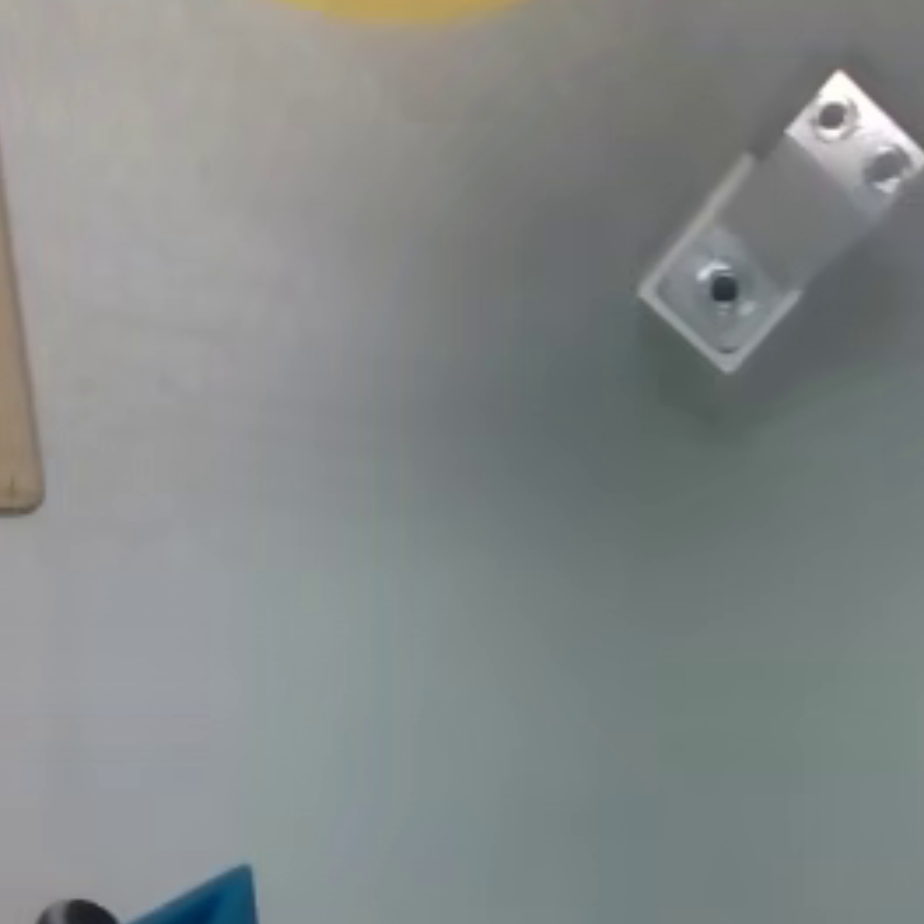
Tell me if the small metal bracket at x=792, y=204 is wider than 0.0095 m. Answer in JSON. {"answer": true}
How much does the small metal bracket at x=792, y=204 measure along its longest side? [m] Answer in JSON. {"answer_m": 0.051}
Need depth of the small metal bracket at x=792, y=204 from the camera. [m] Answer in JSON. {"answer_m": 0.354}
